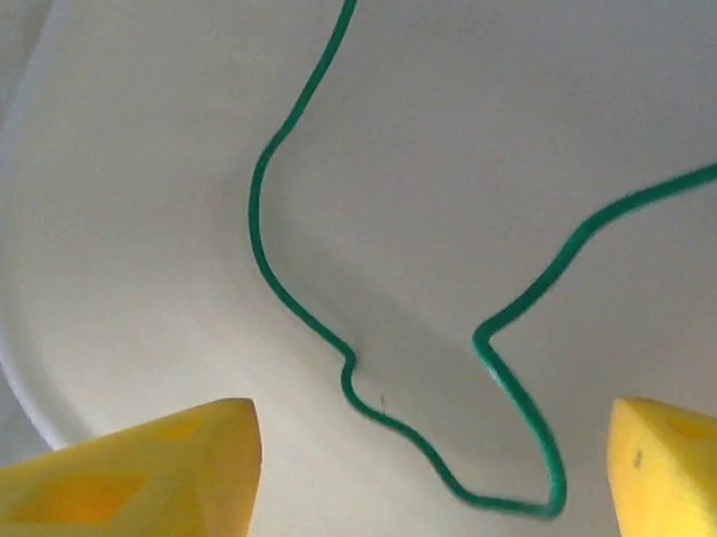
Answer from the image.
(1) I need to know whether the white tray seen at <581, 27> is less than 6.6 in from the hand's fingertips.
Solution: yes
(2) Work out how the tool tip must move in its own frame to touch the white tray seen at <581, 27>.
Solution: 1.5 in right; 1.7 in up; 3.4 in forward
